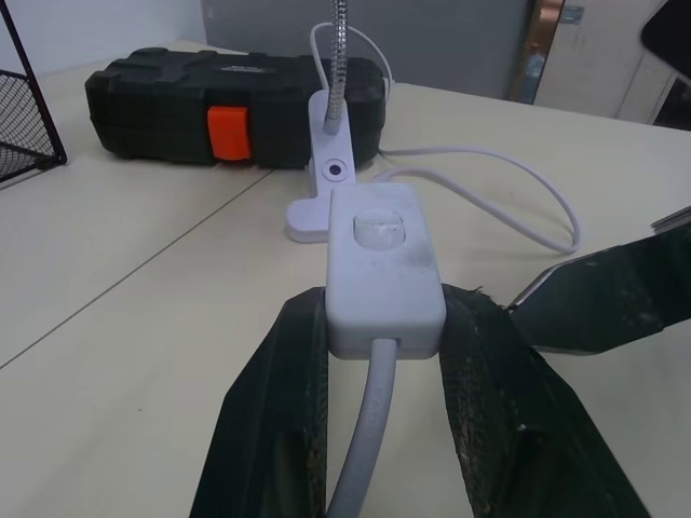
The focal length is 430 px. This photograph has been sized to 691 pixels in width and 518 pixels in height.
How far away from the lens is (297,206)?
29.2 centimetres

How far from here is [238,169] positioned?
0.373 m

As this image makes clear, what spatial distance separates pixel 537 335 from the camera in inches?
4.85

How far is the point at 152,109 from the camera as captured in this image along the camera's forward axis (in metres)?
0.344

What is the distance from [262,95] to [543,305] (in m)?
0.281

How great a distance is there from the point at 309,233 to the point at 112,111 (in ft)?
0.683

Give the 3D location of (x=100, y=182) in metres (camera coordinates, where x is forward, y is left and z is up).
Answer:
(0.350, 0.202, 0.065)

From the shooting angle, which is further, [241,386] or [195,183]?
[195,183]

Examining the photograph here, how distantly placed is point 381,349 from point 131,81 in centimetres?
35.4

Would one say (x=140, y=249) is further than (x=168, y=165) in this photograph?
No

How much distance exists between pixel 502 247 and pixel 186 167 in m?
0.271

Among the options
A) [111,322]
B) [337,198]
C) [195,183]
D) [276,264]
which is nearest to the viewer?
[337,198]

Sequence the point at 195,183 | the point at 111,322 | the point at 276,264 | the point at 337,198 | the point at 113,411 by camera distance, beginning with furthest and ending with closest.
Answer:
the point at 195,183, the point at 276,264, the point at 111,322, the point at 113,411, the point at 337,198

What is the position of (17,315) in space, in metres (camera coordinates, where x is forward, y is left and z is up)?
(0.230, 0.180, -0.030)

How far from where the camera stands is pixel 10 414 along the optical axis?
0.185 metres

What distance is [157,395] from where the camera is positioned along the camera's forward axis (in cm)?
19.4

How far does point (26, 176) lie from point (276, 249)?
0.242 m

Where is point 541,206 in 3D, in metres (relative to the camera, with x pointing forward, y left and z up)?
(0.324, -0.150, 0.042)

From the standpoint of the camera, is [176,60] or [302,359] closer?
[302,359]

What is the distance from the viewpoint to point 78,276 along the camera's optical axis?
10.10 inches

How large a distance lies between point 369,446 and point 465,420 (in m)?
0.018

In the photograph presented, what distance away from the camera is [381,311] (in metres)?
0.082

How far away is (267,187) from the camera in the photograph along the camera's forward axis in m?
0.350
